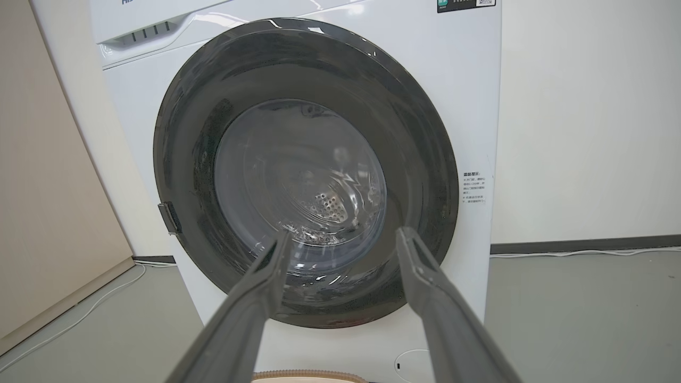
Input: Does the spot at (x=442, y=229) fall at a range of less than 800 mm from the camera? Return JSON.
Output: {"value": true}
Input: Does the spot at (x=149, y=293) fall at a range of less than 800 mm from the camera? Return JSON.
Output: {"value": false}
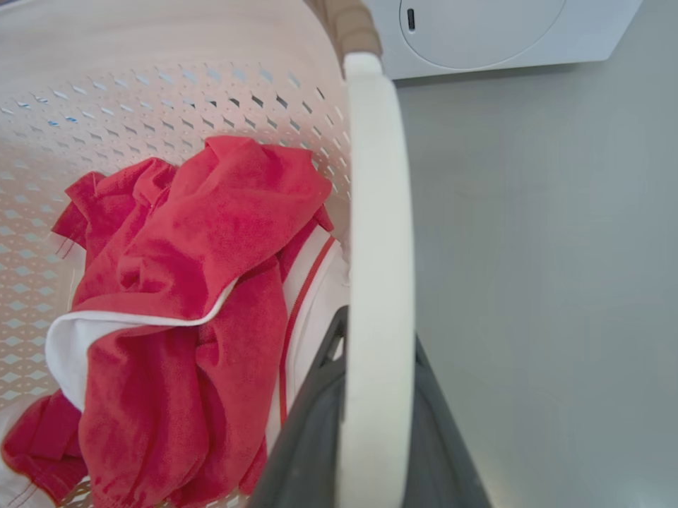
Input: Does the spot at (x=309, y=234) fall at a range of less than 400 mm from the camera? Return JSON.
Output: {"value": true}
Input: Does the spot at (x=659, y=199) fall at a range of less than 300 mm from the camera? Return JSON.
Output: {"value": true}
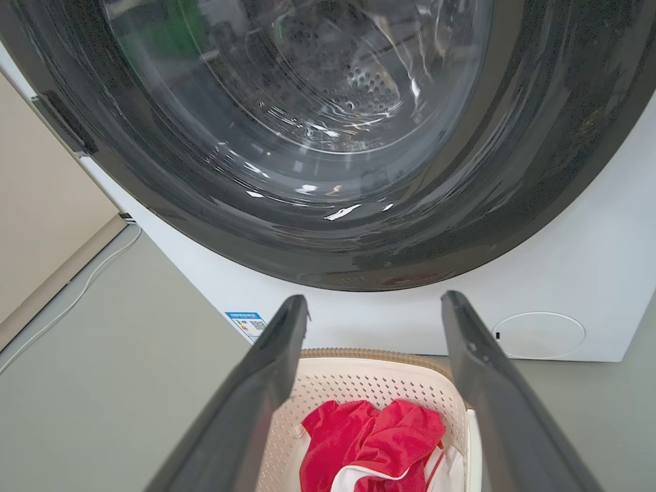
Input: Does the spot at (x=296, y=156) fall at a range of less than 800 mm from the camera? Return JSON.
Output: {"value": true}
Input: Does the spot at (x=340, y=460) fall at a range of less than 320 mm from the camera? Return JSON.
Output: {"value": false}
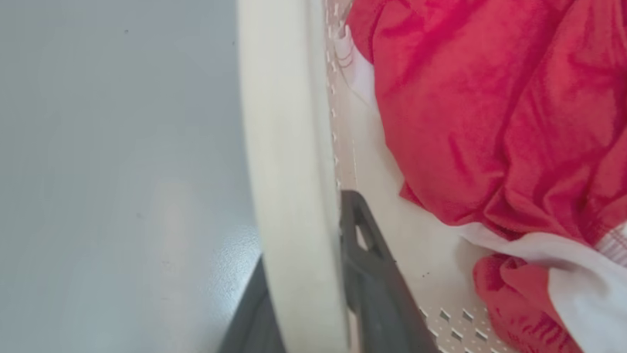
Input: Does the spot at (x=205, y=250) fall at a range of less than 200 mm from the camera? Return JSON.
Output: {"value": false}
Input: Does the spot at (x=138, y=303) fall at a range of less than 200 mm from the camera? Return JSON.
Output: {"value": false}
